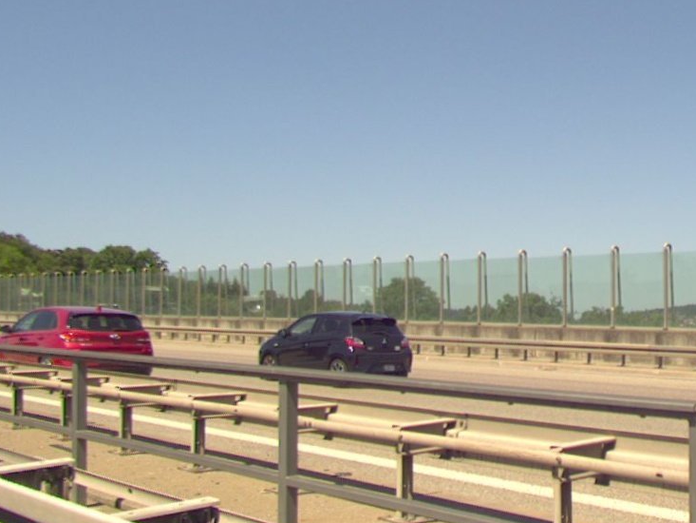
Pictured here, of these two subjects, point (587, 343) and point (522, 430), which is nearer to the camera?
point (522, 430)

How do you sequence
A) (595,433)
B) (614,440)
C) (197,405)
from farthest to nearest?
(595,433) → (614,440) → (197,405)

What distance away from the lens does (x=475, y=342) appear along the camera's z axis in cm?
1722

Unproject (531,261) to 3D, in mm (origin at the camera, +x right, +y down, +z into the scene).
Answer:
(6147, 2, 31541)

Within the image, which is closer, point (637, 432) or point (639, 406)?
point (637, 432)

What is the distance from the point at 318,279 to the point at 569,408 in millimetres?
25983

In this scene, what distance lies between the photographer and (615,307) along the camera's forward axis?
92.0ft

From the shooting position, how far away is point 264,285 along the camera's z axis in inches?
1742

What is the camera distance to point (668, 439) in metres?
11.0

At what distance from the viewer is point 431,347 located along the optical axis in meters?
16.4

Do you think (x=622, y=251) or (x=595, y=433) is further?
(x=622, y=251)

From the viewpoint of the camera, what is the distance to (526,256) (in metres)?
31.5

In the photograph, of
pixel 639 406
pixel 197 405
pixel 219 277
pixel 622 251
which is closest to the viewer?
pixel 197 405

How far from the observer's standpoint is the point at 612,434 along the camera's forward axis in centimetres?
1177

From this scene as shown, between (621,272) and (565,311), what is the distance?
2513 millimetres

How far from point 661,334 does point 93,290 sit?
39904 millimetres

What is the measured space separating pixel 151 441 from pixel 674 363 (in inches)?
768

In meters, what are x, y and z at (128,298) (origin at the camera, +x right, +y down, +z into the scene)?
(-11.61, 1.95, 55.80)

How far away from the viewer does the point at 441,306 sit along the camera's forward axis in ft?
113

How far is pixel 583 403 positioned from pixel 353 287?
917 inches

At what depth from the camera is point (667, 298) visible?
26.7 m

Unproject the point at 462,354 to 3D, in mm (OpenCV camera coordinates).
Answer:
(2060, 1613, 16972)

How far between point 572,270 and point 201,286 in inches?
946
